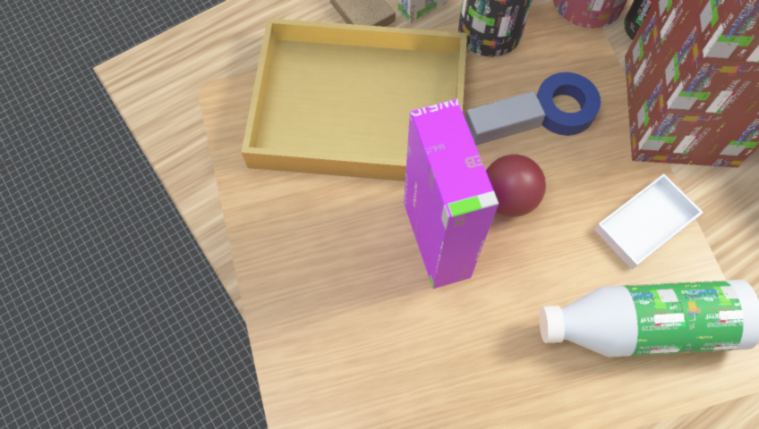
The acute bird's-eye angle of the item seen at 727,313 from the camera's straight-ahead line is 88 deg.
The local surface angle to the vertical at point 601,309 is 62 deg.
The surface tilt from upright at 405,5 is 0 deg.
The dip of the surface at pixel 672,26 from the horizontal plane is 90 deg.
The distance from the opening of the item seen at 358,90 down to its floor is 26 mm.
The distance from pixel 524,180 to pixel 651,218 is 137 mm.
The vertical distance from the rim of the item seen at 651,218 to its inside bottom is 13 mm.
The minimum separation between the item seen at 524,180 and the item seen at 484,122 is 34 mm.
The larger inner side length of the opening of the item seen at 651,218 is 80 mm.
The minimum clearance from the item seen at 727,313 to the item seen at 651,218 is 26 mm.
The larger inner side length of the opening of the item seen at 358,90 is 187 mm.
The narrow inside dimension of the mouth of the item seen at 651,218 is 46 mm.
